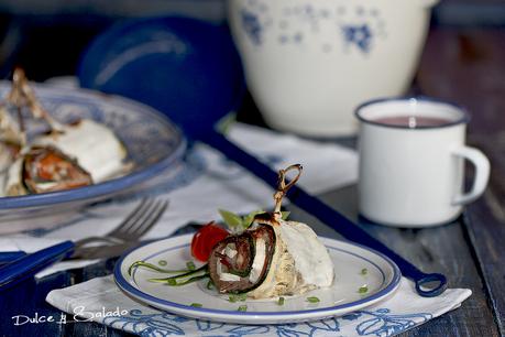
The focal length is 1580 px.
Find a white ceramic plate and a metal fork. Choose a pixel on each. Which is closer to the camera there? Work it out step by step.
White ceramic plate: pixel (260, 310), depth ≈ 82.4 cm
Metal fork: pixel (130, 225), depth ≈ 99.7 cm
Comparison: 82.4 < 99.7
Closer to the camera: white ceramic plate
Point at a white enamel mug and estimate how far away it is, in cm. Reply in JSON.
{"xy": [415, 162], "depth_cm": 100.2}
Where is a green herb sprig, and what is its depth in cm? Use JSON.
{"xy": [242, 220], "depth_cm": 92.7}
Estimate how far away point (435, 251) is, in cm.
97.3
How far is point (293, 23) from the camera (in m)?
1.19
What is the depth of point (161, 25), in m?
1.28
